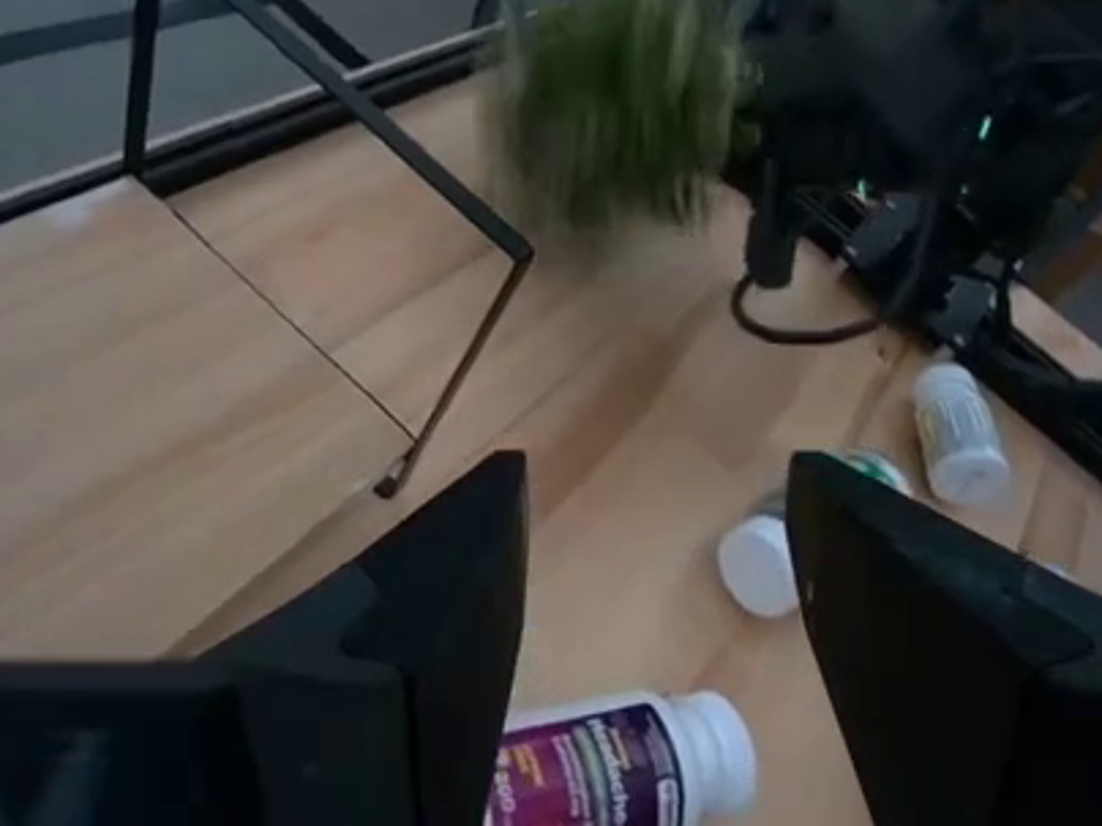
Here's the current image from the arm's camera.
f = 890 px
* **foreground pick, the magenta label at <590, 767> vs the white bottle at <953, 415>:** the magenta label
* **the white bottle at <953, 415> real-world length:** 0.105m
* **breadth of the white bottle at <953, 415>:** 0.050m
